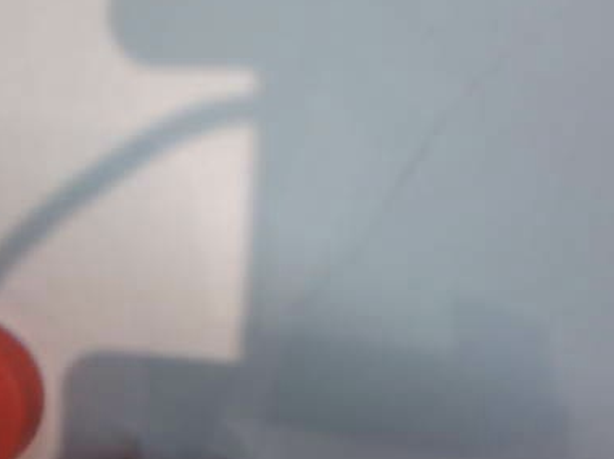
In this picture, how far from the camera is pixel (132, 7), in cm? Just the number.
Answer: 9.0
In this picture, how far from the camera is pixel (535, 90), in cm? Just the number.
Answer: 8.6
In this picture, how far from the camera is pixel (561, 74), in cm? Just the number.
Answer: 8.5
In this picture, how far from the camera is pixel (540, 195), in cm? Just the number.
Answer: 8.8
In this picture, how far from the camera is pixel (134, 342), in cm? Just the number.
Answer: 9.9
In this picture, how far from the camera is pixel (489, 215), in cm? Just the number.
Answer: 8.9
